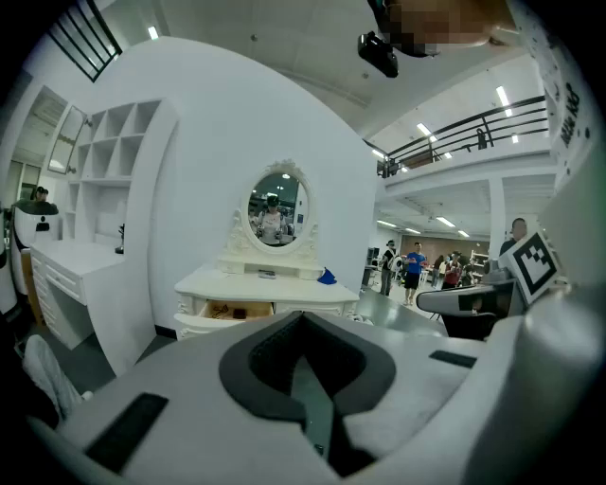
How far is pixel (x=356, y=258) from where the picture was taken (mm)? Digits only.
1286
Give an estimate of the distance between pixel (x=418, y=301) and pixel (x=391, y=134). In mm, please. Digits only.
6498
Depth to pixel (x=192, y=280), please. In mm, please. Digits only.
621
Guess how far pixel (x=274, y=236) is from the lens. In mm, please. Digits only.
1059
